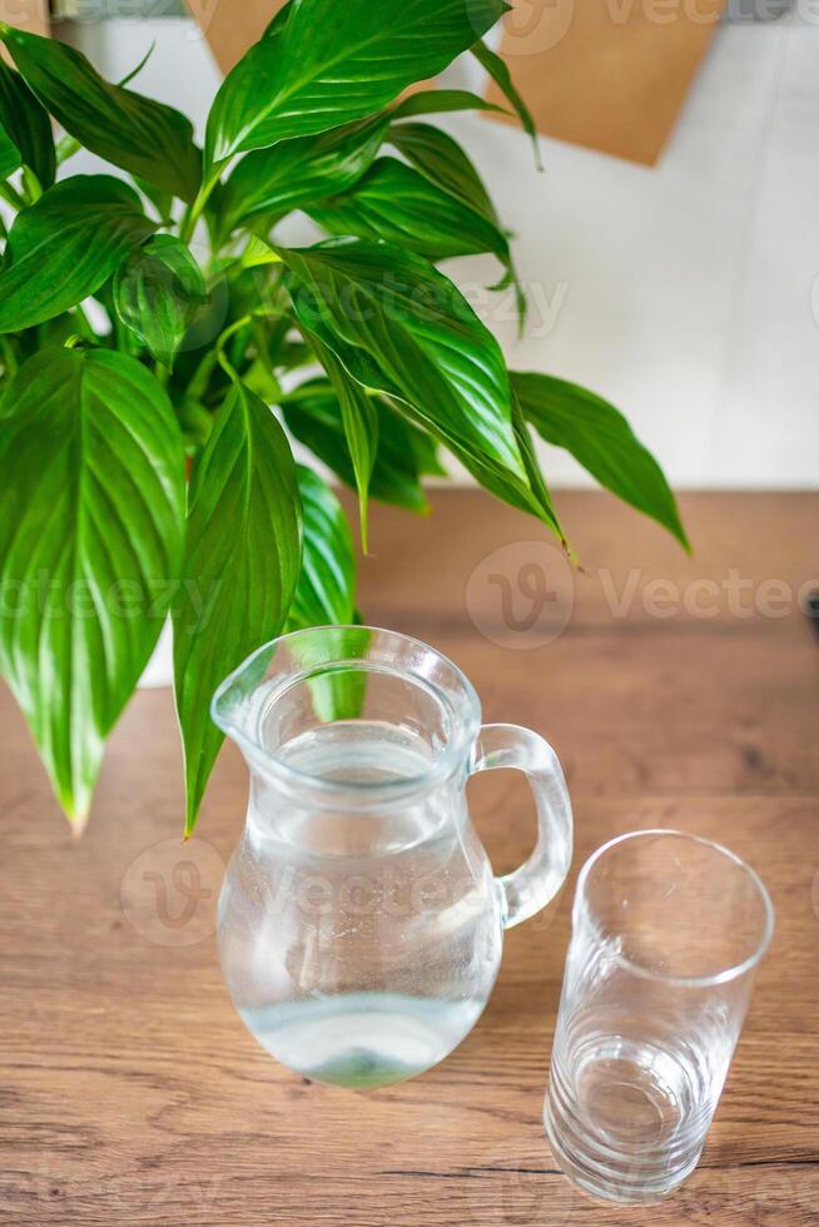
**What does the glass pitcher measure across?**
around 13.4cm

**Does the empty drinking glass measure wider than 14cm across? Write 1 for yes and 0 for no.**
0

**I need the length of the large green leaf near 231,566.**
around 17.5cm

